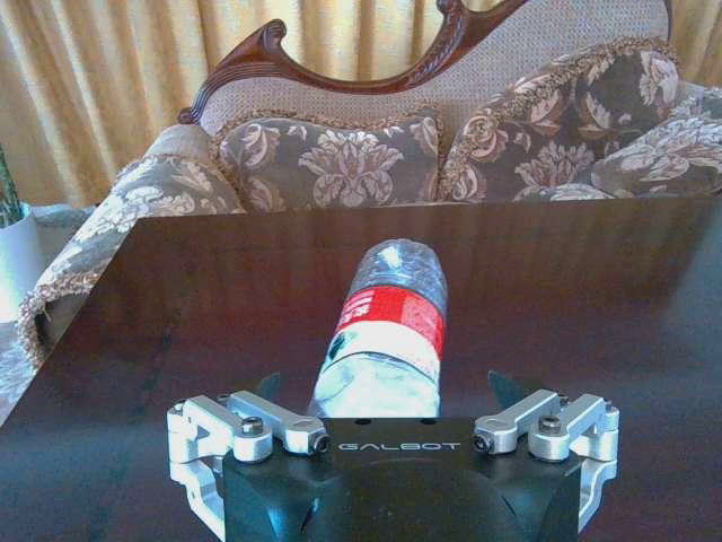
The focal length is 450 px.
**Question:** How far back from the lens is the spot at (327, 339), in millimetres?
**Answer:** 313 mm

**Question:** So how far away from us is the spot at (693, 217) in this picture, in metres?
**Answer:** 0.465 m

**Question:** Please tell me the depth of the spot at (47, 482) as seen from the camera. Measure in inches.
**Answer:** 8.9 in

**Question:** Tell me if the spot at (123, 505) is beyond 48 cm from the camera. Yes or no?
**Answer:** no

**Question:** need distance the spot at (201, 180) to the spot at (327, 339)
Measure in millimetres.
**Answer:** 989 mm

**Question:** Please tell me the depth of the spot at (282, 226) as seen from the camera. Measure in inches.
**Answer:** 17.5 in

